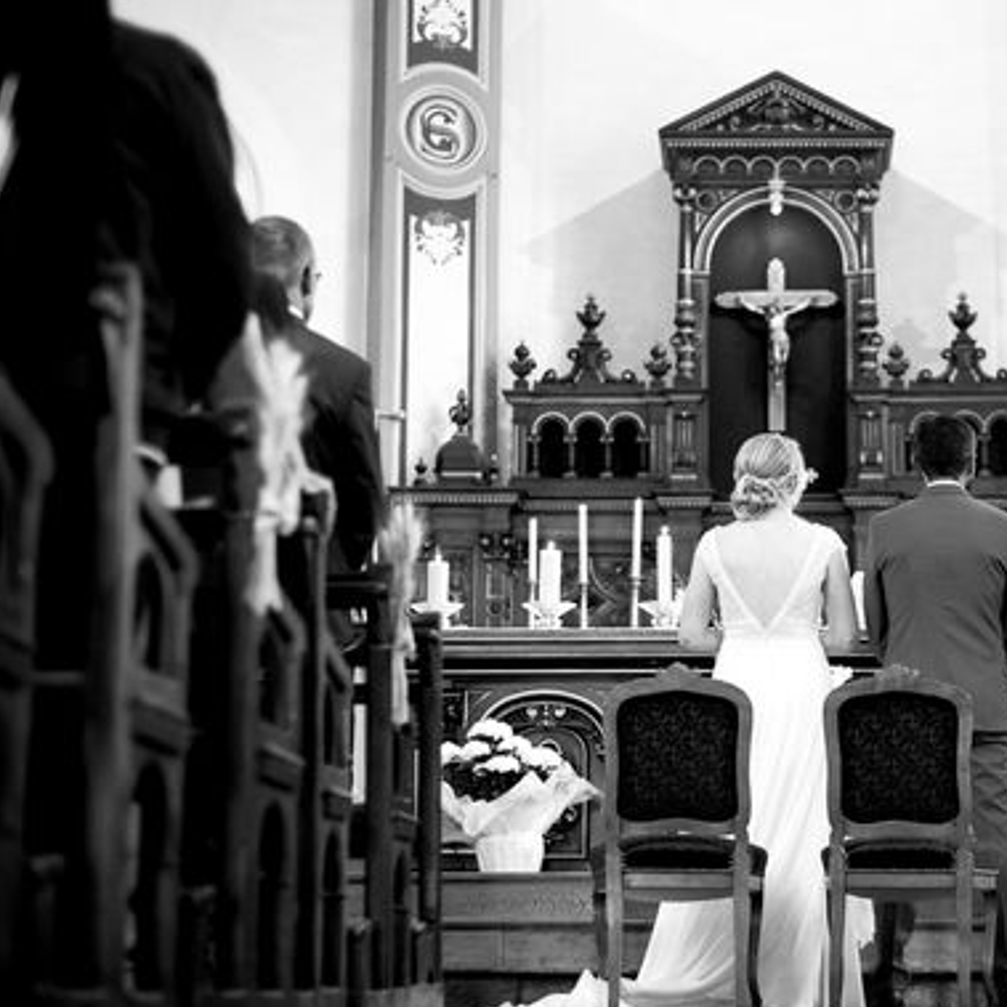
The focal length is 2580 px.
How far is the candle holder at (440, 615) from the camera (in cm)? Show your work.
Endpoints: (412, 604), (469, 625)
Actual size ≈ 25.0 cm
Size in the image = √((469 - 412)² + (625 - 604)²) = 61 px
Depth = focal length × actual size / size in the image = 2580 × 25.0 / 61 = 1057.4 cm
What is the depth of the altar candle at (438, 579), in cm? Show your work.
Endpoints: (438, 548), (437, 608)
Actual size ≈ 22.7 cm
Size in the image = √((438 - 437)² + (608 - 548)²) = 60 px
Depth = focal length × actual size / size in the image = 2580 × 22.7 / 60 = 976.1 cm
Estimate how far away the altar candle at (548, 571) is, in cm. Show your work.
Endpoints: (551, 540), (549, 602)
Actual size ≈ 24.0 cm
Size in the image = √((551 - 549)² + (602 - 540)²) = 62 px
Depth = focal length × actual size / size in the image = 2580 × 24.0 / 62 = 998.7 cm
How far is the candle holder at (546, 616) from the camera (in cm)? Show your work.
Endpoints: (522, 606), (575, 606)
Actual size ≈ 21.2 cm
Size in the image = 575 - 522 = 53 px
Depth = focal length × actual size / size in the image = 2580 × 21.2 / 53 = 1032.0 cm
